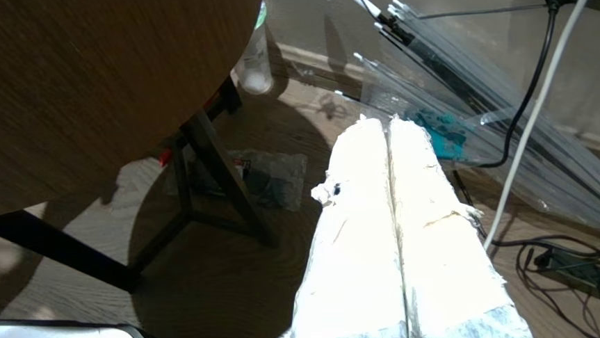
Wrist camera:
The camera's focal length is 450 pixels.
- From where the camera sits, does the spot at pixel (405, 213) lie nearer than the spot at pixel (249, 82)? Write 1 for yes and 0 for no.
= 1
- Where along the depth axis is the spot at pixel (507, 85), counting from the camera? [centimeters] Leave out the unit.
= 57.7
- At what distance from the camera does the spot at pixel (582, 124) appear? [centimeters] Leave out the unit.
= 66.9
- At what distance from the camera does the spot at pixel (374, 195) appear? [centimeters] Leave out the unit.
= 9.0
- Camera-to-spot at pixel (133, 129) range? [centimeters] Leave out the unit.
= 29.0
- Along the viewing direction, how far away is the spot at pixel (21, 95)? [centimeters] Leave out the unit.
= 23.1
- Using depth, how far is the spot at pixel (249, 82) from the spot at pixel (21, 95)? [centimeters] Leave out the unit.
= 65.7
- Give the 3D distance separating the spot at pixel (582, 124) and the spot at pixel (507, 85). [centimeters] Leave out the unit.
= 19.8
